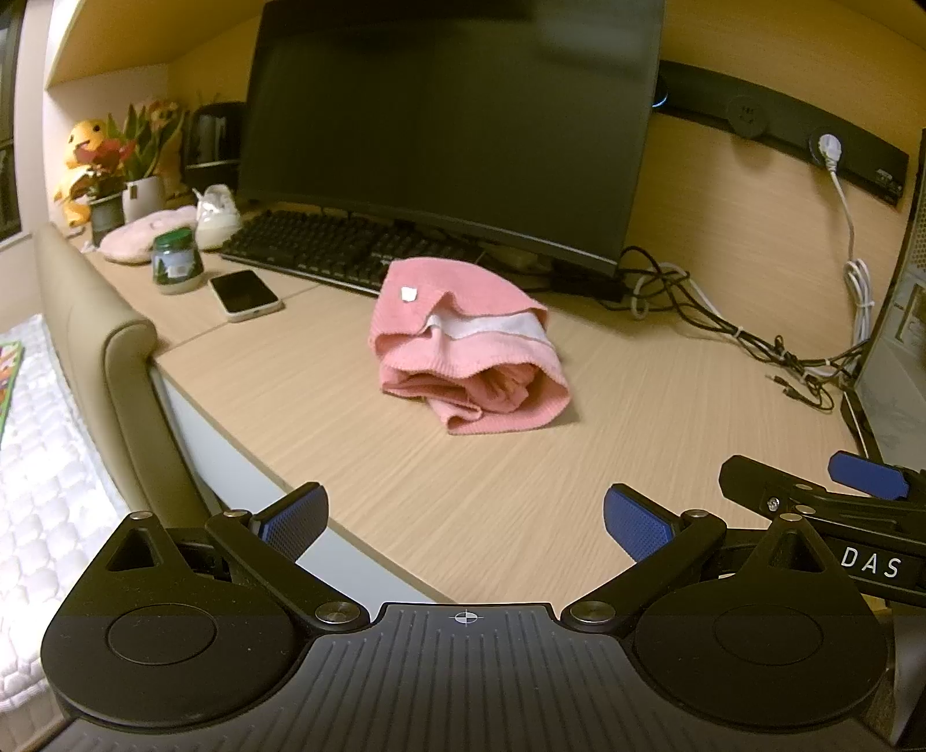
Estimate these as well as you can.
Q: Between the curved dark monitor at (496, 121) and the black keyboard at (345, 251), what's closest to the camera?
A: The curved dark monitor.
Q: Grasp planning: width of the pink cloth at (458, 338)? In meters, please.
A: 0.155 m.
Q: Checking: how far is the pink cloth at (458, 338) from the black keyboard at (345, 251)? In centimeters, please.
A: 31.8 cm.
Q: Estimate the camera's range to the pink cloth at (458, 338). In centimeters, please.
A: 37.8 cm.
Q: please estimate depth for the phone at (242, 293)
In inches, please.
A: 20.9 in.
